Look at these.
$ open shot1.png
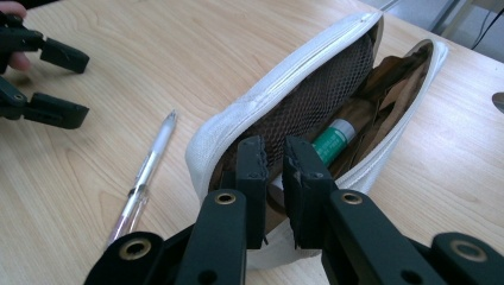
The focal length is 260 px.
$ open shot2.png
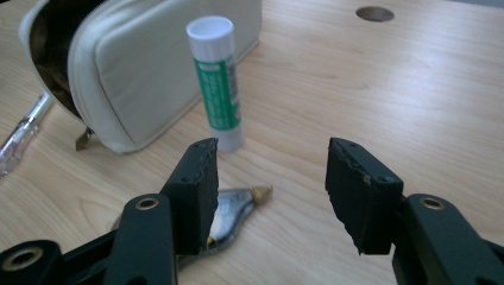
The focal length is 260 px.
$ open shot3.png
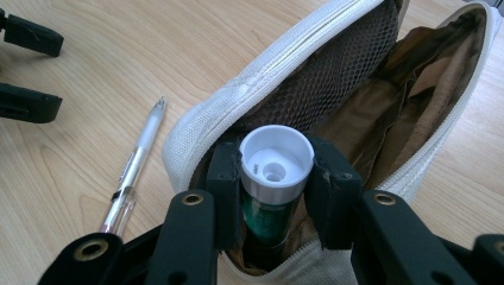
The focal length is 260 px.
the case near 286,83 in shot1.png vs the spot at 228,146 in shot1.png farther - the case near 286,83 in shot1.png
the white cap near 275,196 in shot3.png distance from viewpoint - 8.7 centimeters
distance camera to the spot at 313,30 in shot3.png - 12.4 centimeters
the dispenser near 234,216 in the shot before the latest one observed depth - 15.7 centimeters
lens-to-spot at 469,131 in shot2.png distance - 20.8 centimeters
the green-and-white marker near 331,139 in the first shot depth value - 22.4 centimeters
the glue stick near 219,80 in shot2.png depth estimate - 15.3 centimeters
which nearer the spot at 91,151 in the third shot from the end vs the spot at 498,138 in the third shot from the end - the spot at 91,151 in the third shot from the end
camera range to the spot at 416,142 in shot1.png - 26.1 centimeters
